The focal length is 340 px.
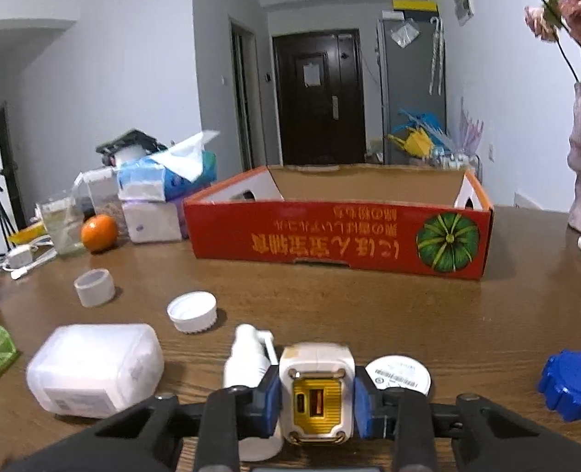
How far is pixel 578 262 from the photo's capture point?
0.997 feet

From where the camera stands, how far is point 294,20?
4108 millimetres

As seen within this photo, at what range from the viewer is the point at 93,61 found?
2594 mm

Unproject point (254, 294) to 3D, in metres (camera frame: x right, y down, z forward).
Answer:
(-0.033, 0.053, 0.308)

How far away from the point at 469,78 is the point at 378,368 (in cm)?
229.6

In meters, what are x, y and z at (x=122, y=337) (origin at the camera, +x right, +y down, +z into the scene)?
(-0.109, 0.060, 0.194)

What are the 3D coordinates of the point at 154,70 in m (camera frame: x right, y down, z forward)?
(-1.179, -1.472, 2.549)

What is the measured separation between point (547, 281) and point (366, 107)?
455.8 cm

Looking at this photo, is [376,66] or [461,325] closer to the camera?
[461,325]

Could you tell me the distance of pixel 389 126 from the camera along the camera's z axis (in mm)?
2808

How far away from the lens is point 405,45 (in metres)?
2.51

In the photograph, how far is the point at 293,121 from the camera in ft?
15.26

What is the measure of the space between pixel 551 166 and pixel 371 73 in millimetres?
3819

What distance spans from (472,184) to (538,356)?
261mm

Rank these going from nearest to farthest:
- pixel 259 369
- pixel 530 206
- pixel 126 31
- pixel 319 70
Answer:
pixel 259 369 < pixel 530 206 < pixel 126 31 < pixel 319 70

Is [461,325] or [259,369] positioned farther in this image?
[461,325]

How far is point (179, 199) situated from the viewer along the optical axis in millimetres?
481

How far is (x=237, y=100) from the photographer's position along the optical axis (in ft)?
11.37

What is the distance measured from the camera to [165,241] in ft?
1.61

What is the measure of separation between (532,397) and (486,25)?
6.533 ft

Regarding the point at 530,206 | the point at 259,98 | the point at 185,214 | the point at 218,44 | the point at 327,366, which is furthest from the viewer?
the point at 259,98

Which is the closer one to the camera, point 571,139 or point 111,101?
point 571,139

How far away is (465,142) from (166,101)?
2353mm
